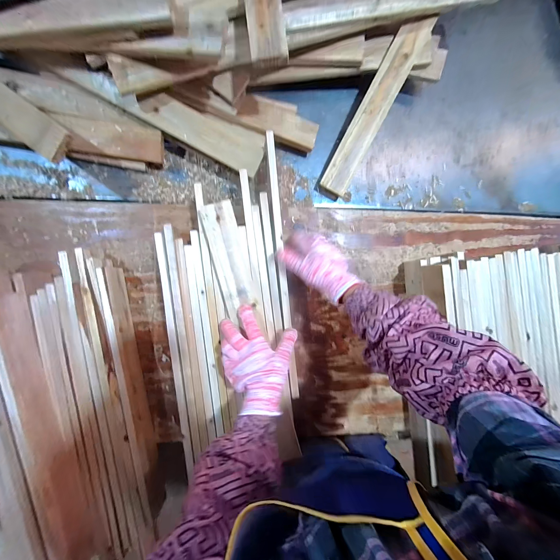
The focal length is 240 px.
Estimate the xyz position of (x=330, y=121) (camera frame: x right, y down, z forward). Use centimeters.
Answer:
(12.0, -37.6, 57.2)

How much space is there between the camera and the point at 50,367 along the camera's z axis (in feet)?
1.427

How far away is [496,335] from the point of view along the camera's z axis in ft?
1.468

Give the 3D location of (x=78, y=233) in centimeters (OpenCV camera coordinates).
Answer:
(-41.5, -9.6, 50.0)

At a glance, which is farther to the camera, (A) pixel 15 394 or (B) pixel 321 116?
(B) pixel 321 116

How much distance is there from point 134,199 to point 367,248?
525mm

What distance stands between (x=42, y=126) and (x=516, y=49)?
112.6cm

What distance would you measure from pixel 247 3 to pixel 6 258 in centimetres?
65.4

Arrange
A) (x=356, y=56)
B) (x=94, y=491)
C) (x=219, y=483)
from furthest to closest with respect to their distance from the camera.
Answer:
(x=356, y=56) → (x=94, y=491) → (x=219, y=483)

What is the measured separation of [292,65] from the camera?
51.8 centimetres

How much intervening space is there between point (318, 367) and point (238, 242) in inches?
12.73

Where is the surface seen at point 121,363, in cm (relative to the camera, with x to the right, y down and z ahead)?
(-29.5, 15.7, 45.2)

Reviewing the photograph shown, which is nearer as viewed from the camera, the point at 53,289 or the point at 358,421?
the point at 53,289

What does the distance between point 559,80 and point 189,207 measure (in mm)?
1004

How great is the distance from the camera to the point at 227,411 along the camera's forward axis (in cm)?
46.4

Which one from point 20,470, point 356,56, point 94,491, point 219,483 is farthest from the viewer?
point 356,56

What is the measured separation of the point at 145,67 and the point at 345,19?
0.384 metres

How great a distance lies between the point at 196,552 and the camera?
25.9 centimetres

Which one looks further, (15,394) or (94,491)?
(94,491)

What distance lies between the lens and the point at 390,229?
554 millimetres

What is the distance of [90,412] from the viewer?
0.444m

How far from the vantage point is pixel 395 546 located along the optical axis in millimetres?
178

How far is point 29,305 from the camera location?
43.4 cm
